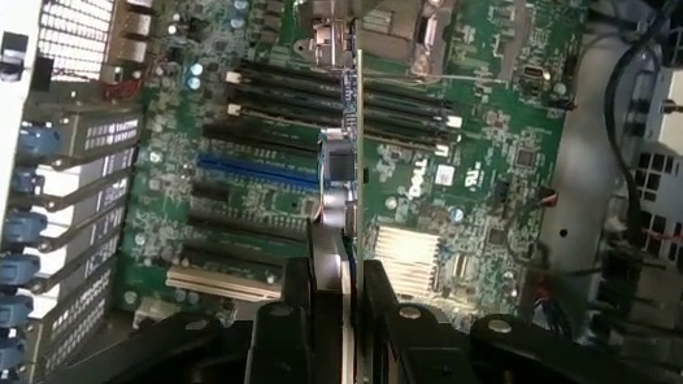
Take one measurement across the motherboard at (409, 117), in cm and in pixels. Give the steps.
Actual size ≈ 28.4 cm
Edge pixels: (146, 81), (559, 139)
Apparent size = √((559 − 146)² + (139 − 81)²) = 417 px
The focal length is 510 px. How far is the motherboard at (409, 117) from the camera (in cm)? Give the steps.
Depth = focal length × actual size ÷ apparent size = 510 × 28.4 ÷ 417 = 34.7 cm
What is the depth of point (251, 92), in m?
0.34
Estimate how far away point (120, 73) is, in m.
0.32
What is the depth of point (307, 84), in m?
0.34
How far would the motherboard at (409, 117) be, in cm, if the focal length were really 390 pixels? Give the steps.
Depth = focal length × actual size ÷ apparent size = 390 × 28.4 ÷ 417 = 26.6 cm
